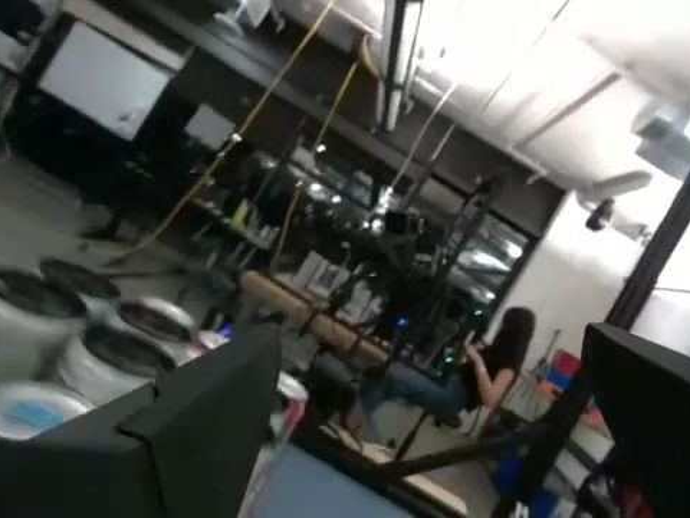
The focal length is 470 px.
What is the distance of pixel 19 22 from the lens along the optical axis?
3.634 metres

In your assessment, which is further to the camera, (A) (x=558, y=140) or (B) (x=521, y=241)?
(B) (x=521, y=241)

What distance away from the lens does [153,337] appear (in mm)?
321

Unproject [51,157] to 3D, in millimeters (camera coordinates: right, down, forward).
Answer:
(-2383, -826, 4017)

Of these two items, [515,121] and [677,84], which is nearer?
[677,84]

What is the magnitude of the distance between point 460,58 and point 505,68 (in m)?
0.319

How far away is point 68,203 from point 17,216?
2.792 feet

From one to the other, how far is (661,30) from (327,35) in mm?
2410

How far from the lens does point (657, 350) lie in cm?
8.2

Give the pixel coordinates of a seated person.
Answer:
(492, 367)

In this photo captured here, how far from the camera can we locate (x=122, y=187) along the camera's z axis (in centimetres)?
401.7

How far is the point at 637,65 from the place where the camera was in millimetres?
2165

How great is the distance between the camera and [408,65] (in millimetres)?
2696

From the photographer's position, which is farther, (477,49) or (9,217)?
(9,217)

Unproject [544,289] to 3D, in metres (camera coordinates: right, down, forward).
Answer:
(1.656, 0.257, 3.722)

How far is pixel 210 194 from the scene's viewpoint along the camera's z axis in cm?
398.6

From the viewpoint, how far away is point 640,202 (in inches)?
125.34

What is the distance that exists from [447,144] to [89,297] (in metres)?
3.838
